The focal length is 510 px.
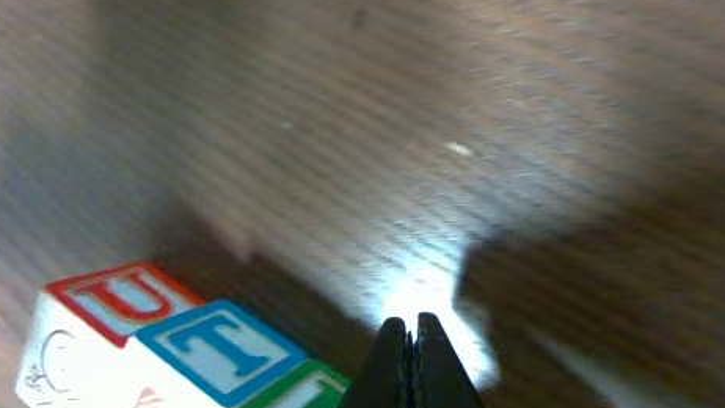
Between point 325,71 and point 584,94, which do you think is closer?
point 584,94

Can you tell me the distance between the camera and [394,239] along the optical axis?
115 millimetres

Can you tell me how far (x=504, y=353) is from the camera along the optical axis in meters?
0.106

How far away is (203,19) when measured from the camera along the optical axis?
0.438ft

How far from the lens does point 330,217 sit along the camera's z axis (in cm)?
12.2

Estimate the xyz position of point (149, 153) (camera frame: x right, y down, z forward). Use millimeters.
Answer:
(-59, -15, 147)

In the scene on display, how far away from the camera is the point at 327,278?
0.407ft

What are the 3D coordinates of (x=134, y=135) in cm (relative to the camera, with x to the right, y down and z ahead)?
(-6.5, -2.0, 14.9)

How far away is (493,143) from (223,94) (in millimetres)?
71

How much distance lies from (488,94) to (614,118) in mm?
25

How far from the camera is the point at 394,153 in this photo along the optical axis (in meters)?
0.113

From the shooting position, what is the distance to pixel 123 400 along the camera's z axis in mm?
117

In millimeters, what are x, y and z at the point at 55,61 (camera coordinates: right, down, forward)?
(-95, -44, 162)

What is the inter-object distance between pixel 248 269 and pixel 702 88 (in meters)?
0.109

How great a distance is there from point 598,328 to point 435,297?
0.110 feet

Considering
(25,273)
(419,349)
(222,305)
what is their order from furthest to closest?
(25,273)
(222,305)
(419,349)

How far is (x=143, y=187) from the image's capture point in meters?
0.149

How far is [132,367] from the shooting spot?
0.115 metres

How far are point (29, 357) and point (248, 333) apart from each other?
0.052 meters

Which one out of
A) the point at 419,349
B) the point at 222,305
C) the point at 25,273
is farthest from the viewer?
the point at 25,273

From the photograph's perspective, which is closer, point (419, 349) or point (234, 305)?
point (419, 349)

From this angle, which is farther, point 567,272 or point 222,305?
point 222,305

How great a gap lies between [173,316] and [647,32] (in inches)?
4.70
